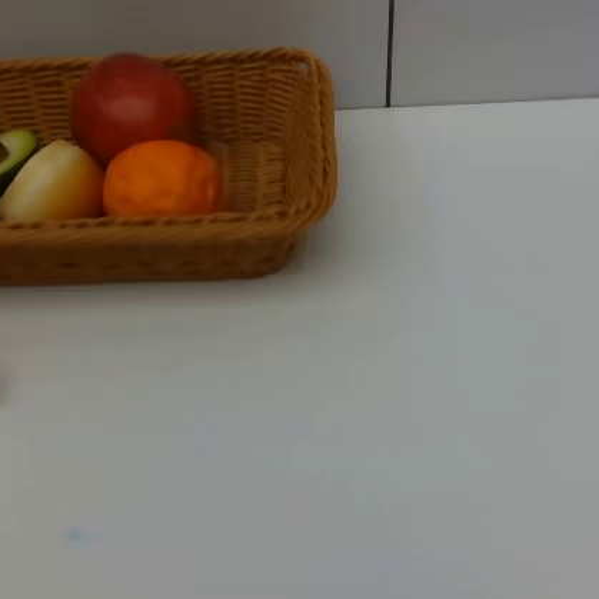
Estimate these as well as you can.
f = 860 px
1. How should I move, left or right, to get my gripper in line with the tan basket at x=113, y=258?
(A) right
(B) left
(B) left
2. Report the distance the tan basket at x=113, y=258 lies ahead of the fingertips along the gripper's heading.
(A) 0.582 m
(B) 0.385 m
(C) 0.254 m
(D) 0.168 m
(B) 0.385 m
